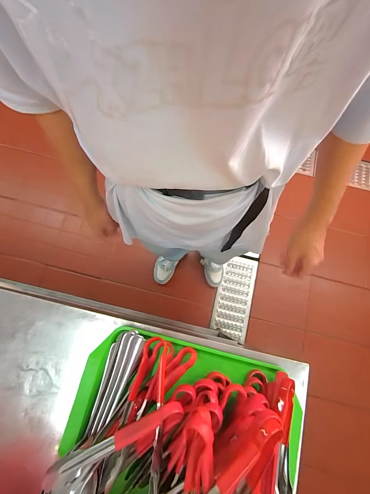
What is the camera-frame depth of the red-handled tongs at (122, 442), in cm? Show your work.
Edge pixels: (50, 474), (182, 407)
Actual size across the view ~ 23.4 cm
Size in pixels = sqrt((182 - 50)**2 + (474 - 407)**2) = 148 px
Focal length ~ 250 px
Distance = focal length * actual size / size in pixels = 250 * 23.4 / 148 = 39.5 cm
